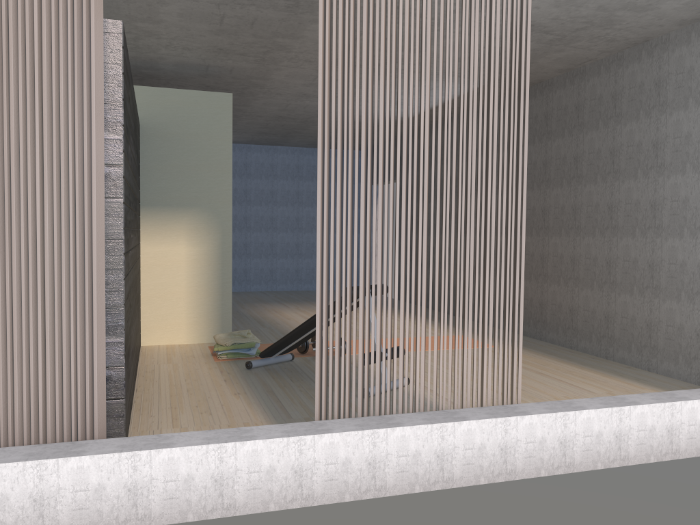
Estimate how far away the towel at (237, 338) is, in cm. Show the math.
Edges: (214, 340), (255, 335)
Physical span: about 37.6 cm
Span in pixels = sqrt((255 - 214)^2 + (340 - 335)^2) = 41 px
Focal length: about 610 px
Distance from the camera = focal length * physical span / span in pixels = 610 * 37.6 / 41 = 559.4 cm
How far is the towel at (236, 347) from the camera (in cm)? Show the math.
Edges: (213, 348), (258, 346)
Physical span: about 40.7 cm
Span in pixels = sqrt((258 - 213)^2 + (348 - 346)^2) = 45 px
Distance from the camera = focal length * physical span / span in pixels = 610 * 40.7 / 45 = 551.7 cm
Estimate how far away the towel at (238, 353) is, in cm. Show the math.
Edges: (216, 356), (259, 352)
Physical span: about 39.5 cm
Span in pixels = sqrt((259 - 216)^2 + (356 - 352)^2) = 43 px
Distance from the camera = focal length * physical span / span in pixels = 610 * 39.5 / 43 = 560.3 cm
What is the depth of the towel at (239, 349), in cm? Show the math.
Edges: (213, 347), (258, 347)
Physical span: about 40.7 cm
Span in pixels = 258 - 213 = 45 px
Distance from the camera = focal length * physical span / span in pixels = 610 * 40.7 / 45 = 551.7 cm
